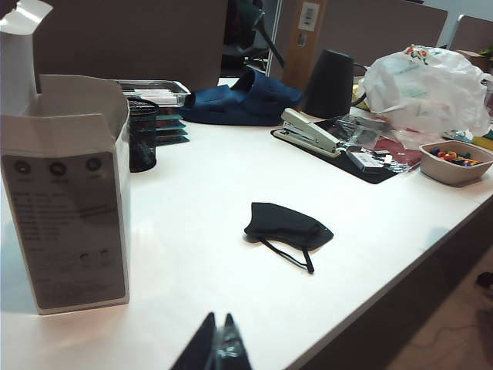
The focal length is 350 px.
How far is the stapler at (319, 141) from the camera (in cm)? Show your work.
Physical size ≈ 14.8 cm
Opposite edges: (284, 122), (339, 153)
Size in pixels = sqrt((339 - 284)^2 + (153 - 122)^2) = 63 px
Depth = focal length * physical size / size in pixels = 350 * 14.8 / 63 = 82.2 cm
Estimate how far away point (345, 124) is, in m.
0.927
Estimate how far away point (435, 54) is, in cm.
91.3
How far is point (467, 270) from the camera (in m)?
1.670
